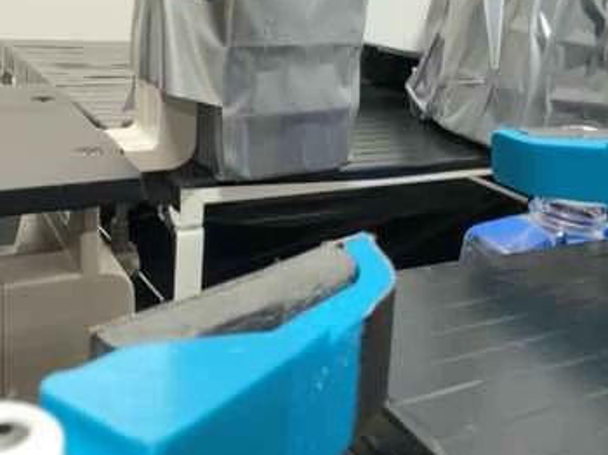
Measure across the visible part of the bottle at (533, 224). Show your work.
True span: about 7.1 cm
Edges: (466, 234), (607, 214)
Span in pixels = sqrt((607 - 466)^2 + (234 - 214)^2) = 142 px
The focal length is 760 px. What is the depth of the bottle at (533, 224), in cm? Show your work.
Depth = focal length * true span / span in pixels = 760 * 7.1 / 142 = 38.0 cm
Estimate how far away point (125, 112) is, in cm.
52.2
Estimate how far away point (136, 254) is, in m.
0.42
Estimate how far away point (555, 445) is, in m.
0.21
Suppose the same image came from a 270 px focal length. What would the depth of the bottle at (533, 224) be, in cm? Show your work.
Depth = focal length * true span / span in pixels = 270 * 7.1 / 142 = 13.5 cm
